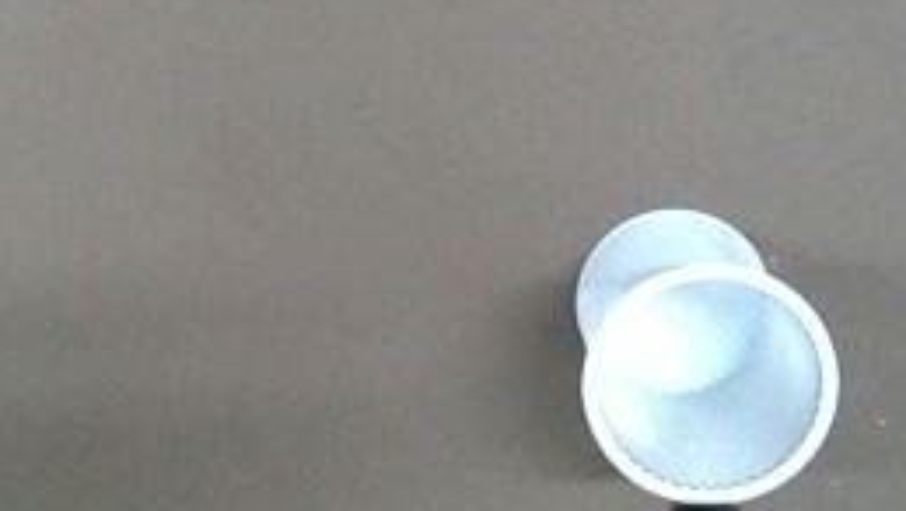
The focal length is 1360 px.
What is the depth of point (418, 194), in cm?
58.2
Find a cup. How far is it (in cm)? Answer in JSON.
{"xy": [711, 369], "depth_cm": 57.7}
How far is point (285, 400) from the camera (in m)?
0.60
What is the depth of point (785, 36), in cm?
56.4
